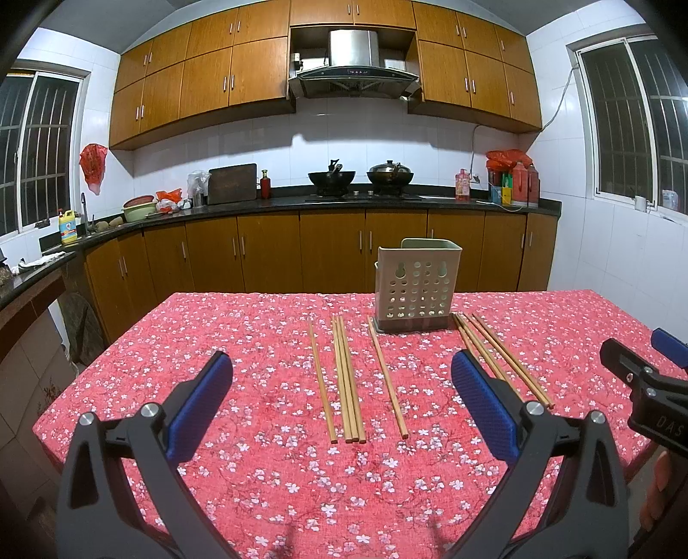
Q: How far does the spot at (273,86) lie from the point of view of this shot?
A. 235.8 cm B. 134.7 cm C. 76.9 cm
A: B.
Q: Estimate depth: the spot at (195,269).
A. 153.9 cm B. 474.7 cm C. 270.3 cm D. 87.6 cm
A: A.
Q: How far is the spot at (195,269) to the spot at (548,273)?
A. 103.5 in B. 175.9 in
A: A.
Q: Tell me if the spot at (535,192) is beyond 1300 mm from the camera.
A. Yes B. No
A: A.
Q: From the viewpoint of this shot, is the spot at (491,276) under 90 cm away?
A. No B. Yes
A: A.
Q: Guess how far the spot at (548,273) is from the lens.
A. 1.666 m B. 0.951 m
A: A.
